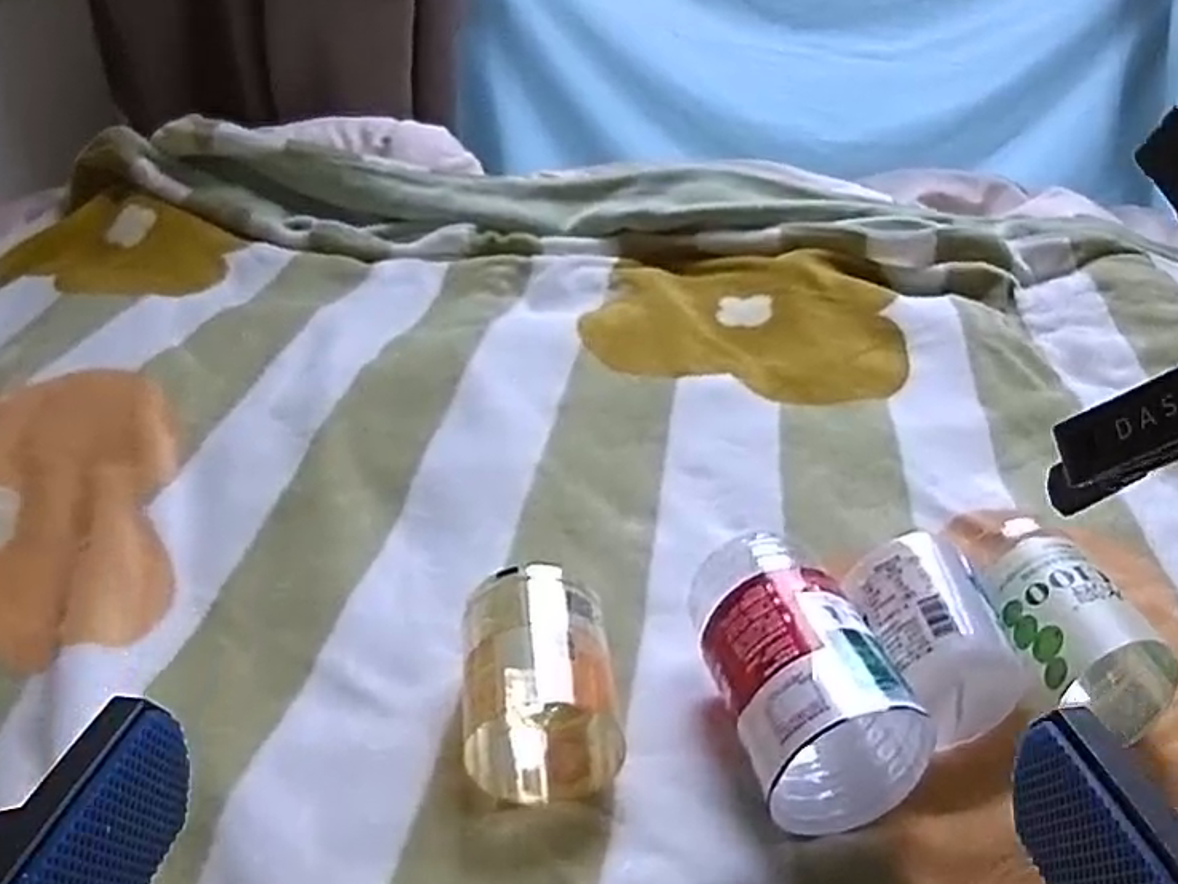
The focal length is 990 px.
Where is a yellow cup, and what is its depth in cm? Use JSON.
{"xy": [538, 709], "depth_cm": 33.9}
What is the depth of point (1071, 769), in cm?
9.8
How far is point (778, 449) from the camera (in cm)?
58.3
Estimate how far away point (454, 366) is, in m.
0.66
